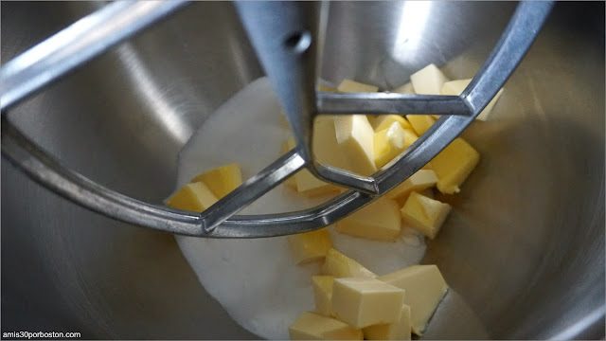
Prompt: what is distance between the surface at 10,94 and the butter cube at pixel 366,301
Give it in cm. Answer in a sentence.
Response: My estimate is 10.9 cm.

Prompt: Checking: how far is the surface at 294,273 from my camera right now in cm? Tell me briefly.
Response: 27.7 cm or so.

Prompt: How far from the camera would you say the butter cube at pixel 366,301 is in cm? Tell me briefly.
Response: About 24.1 cm from the camera.

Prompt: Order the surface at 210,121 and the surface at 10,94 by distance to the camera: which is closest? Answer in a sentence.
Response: The surface at 10,94 is closest.

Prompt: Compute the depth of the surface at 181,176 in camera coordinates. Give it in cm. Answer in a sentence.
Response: I'd estimate 29.8 cm.

